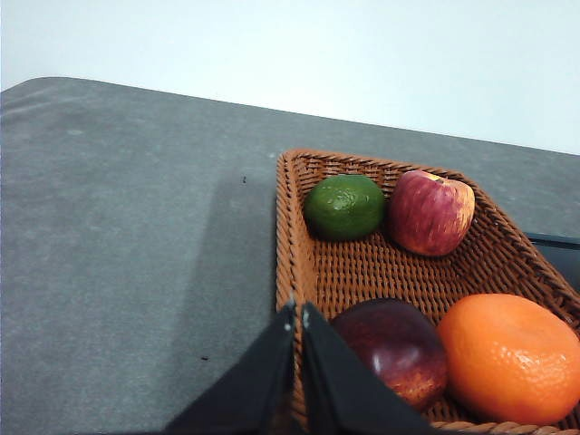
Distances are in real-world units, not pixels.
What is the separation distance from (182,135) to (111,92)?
0.192 m

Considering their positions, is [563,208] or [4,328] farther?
[563,208]

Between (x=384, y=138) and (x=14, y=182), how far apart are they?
0.517 meters

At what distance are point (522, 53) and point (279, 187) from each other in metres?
0.577

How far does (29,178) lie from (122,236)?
0.134m

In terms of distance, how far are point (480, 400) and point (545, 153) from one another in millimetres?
696

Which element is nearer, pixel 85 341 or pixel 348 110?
pixel 85 341

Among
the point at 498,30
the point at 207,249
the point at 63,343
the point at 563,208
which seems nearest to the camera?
the point at 63,343

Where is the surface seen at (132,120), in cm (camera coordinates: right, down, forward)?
(-23.2, -13.2, 56.8)

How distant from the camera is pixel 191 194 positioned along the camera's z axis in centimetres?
42.3

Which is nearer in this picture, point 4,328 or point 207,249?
point 4,328

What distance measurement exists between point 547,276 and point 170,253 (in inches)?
11.13

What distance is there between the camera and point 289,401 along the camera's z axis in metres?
0.101

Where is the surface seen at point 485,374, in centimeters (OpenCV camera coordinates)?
(9.4, 8.1, 21.1)

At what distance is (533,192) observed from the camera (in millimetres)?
589

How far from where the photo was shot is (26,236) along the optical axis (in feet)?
1.067

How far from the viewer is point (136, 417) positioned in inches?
8.55

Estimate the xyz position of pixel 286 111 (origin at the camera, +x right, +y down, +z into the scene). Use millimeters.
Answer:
(-26, -187, 725)

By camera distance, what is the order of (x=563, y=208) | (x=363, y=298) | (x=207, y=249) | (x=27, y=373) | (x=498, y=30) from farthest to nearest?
(x=498, y=30)
(x=563, y=208)
(x=207, y=249)
(x=363, y=298)
(x=27, y=373)

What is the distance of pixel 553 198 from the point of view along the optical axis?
58.5 centimetres

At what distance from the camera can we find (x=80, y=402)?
0.218 metres

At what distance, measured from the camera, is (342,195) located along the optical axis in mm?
341

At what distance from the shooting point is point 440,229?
33.9 centimetres
